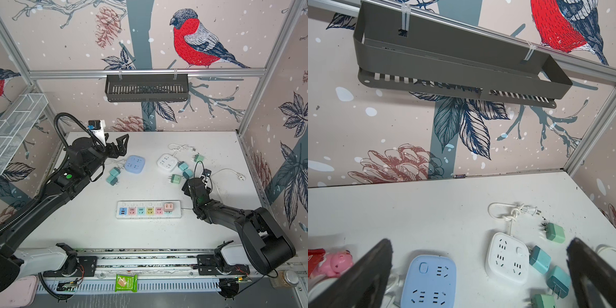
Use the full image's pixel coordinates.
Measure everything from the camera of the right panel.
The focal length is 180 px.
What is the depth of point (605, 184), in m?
0.725
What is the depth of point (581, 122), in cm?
72.7
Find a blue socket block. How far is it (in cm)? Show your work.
Position in the image: (428, 281)
Opposite edges: (404, 281), (456, 281)
Apparent span = 456 - 404 = 52 px
Physical span ≈ 9.9 cm
Distance from the camera = focal length × physical span / apparent span = 180 × 9.9 / 52 = 34.3 cm
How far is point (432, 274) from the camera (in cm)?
36.0
